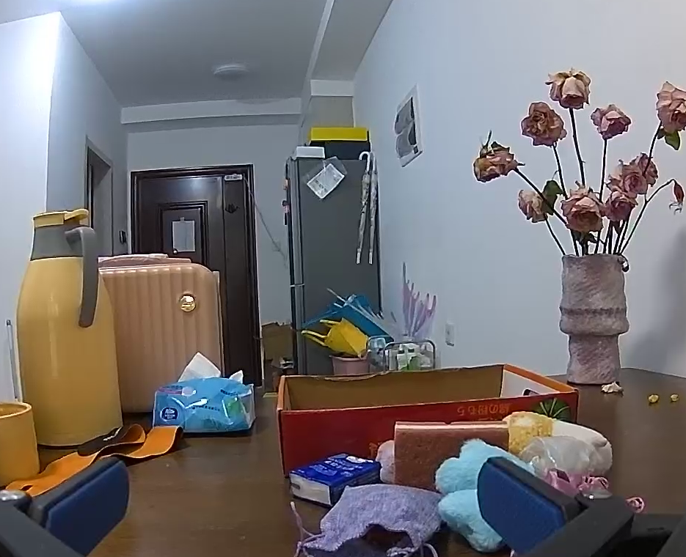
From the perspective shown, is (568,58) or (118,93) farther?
(118,93)

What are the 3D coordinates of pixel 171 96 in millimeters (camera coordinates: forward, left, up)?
(4442, 1465, 1615)

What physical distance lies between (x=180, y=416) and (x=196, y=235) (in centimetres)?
442.3

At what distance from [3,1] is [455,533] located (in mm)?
3385

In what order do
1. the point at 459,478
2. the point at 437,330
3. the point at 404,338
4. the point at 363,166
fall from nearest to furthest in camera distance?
the point at 459,478 < the point at 437,330 < the point at 404,338 < the point at 363,166

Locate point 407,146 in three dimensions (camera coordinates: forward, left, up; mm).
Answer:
(2709, -328, 670)

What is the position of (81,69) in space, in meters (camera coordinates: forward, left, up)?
(3.296, 1.767, 1.491)

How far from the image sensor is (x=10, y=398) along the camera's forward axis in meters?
2.574

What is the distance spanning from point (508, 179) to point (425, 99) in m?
0.921

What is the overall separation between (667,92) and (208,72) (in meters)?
3.898

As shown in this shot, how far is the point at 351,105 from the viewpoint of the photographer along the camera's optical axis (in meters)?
4.054

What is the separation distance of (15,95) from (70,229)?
273.5cm

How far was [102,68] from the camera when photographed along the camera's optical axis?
3.662 meters

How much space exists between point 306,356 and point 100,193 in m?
2.117

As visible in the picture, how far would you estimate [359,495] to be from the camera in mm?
381

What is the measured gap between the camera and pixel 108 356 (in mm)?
662

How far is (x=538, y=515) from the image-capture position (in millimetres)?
105

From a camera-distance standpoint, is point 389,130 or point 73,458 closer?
point 73,458

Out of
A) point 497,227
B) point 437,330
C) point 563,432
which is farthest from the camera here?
point 437,330

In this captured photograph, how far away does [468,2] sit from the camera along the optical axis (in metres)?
1.831

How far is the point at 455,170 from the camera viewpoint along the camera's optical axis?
215.6 cm

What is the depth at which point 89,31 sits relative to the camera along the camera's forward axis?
3049 millimetres
